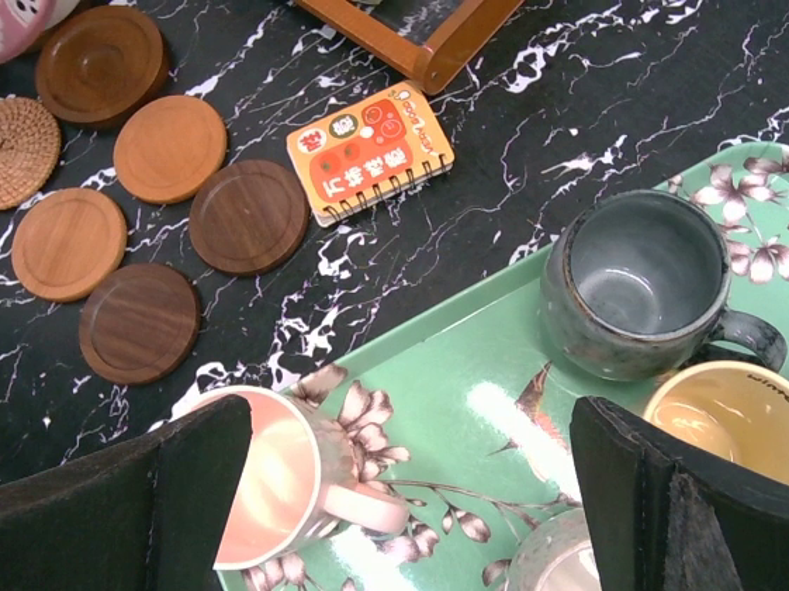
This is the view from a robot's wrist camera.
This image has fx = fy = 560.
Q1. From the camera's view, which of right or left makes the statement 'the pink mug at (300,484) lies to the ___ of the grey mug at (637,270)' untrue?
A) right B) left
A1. A

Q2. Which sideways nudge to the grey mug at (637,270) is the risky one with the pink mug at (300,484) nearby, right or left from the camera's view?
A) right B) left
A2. B

